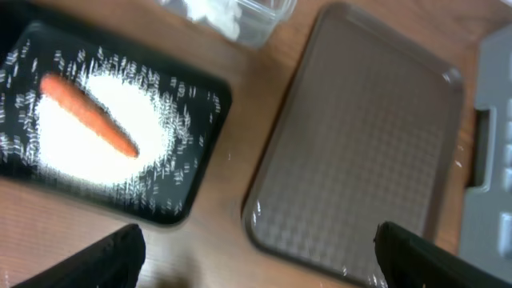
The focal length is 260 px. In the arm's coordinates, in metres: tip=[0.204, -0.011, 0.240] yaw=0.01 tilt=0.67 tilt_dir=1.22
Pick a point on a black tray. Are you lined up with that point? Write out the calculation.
Black tray: at (54, 32)
Where the gripper would land if lowered vertically: (203, 201)
Error right in the picture ≈ -0.189 m
Error up in the picture ≈ 0.201 m
Picture right, in the arm's axes = (cos(yaw), sin(yaw)) = (cos(0.01), sin(0.01)) = (1.000, 0.010)
Picture up, in the arm's axes = (-sin(yaw), cos(yaw)) = (-0.010, 1.000)
Move = error right × picture right + error up × picture up = -0.189 × (1.000, 0.010) + 0.201 × (-0.010, 1.000) = (-0.191, 0.199) m
Target = tip + move = (0.204, -0.011) + (-0.191, 0.199) = (0.013, 0.188) m
Distance to move = √((-0.191)² + 0.199²) = 0.276 m
Lined up (within 0.02 m)? 0.276 ≥ 0.02, so no
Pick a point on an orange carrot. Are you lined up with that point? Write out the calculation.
Orange carrot: at (72, 99)
Where the gripper would land if lowered vertically: (203, 201)
Error right in the picture ≈ -0.151 m
Error up in the picture ≈ 0.112 m
Picture right, in the arm's axes = (cos(yaw), sin(yaw)) = (cos(0.01), sin(0.01)) = (1.000, 0.010)
Picture up, in the arm's axes = (-sin(yaw), cos(yaw)) = (-0.010, 1.000)
Move = error right × picture right + error up × picture up = -0.151 × (1.000, 0.010) + 0.112 × (-0.010, 1.000) = (-0.152, 0.110) m
Target = tip + move = (0.204, -0.011) + (-0.152, 0.110) = (0.052, 0.099) m
Distance to move = √((-0.152)² + 0.110²) = 0.188 m
Lined up (within 0.02 m)? 0.188 ≥ 0.02, so no
